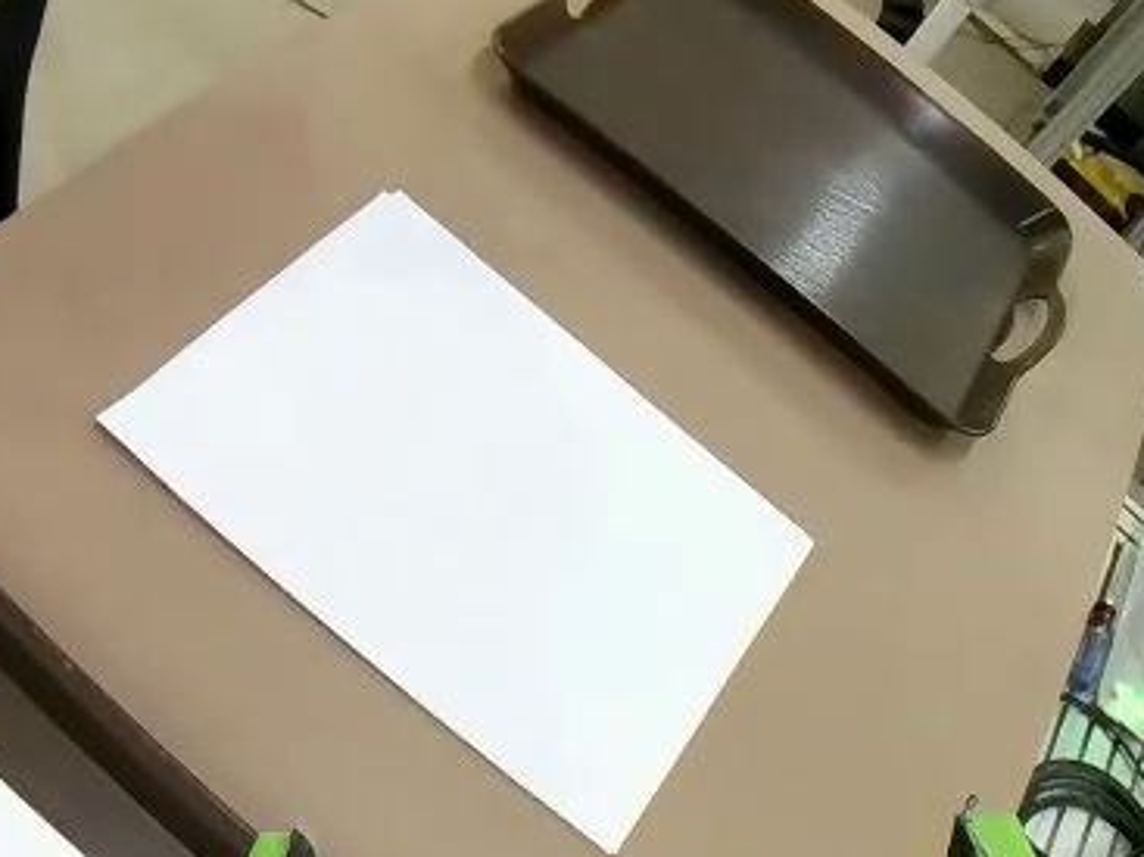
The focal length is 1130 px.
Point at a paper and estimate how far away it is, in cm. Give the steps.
Location: (391, 428)
Opposite edges: (242, 305), (711, 702)
Size in pixels = √((711 - 242)² + (702 - 305)²) = 614 px
Physical size ≈ 29.6 cm
Depth = focal length × physical size / size in pixels = 1130 × 29.6 / 614 = 54.5 cm
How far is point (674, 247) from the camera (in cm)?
66.0
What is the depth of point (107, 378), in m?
0.479
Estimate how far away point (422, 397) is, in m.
0.542
